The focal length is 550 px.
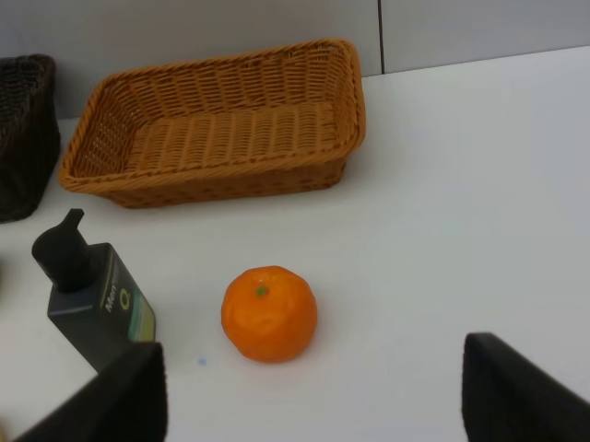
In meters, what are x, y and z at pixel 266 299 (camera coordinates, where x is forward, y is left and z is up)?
(0.396, 0.020, -0.053)

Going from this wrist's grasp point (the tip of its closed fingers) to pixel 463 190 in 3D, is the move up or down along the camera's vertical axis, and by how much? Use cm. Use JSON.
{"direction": "up", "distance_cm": 6.3}

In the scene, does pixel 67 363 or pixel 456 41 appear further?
pixel 456 41

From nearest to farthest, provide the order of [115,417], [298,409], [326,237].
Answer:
[115,417] < [298,409] < [326,237]

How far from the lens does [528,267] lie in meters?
0.45

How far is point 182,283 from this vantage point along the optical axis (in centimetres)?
48.9

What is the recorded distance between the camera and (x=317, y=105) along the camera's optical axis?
2.026ft

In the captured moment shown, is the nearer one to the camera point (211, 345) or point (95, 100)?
point (211, 345)

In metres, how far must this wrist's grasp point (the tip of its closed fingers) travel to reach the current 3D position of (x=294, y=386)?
0.30

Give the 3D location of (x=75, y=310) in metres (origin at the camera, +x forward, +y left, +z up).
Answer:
(0.344, 0.135, -0.052)

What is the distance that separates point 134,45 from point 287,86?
17.1 centimetres

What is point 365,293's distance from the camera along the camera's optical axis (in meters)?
0.45

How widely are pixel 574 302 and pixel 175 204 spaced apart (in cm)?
36.5

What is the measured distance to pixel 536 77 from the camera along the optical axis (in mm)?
607

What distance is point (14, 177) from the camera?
1.757 ft

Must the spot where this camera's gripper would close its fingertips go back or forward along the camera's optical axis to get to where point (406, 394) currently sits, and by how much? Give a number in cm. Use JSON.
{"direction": "forward", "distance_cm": 27.2}

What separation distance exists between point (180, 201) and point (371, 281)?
21.1 cm

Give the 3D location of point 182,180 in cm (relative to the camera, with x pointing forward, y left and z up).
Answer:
(49.8, 10.0, 4.0)

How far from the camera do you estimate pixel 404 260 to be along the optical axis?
47.1cm

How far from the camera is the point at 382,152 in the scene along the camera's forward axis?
565 mm

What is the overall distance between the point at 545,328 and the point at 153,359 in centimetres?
37.0

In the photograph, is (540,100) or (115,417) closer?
(115,417)

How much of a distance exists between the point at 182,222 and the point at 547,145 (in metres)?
0.36

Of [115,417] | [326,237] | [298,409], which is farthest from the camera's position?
[326,237]

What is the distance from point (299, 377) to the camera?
16.25 inches

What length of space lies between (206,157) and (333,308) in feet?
0.77

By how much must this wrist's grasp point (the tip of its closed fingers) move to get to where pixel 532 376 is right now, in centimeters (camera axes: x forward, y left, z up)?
(-2.4, -3.6, 0.5)
